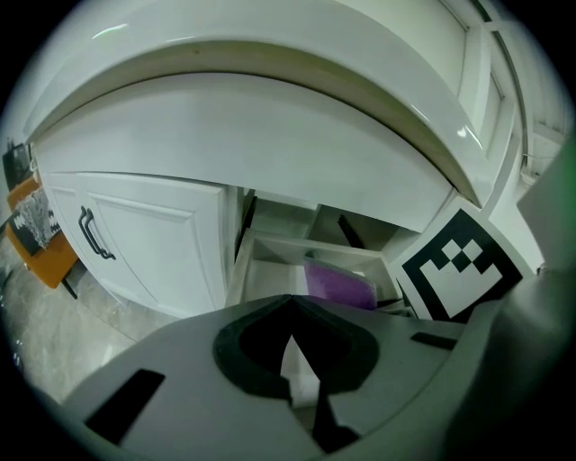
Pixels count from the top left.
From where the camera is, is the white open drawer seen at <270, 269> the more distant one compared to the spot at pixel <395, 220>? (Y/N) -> Y
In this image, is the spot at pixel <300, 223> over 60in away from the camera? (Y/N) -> N
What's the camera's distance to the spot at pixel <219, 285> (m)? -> The depth is 0.195m.
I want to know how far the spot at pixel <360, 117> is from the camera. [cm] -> Looks like 7.9cm.
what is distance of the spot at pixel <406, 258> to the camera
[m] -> Estimated at 0.196m.
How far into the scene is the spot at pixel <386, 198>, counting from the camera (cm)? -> That's 12.7cm.
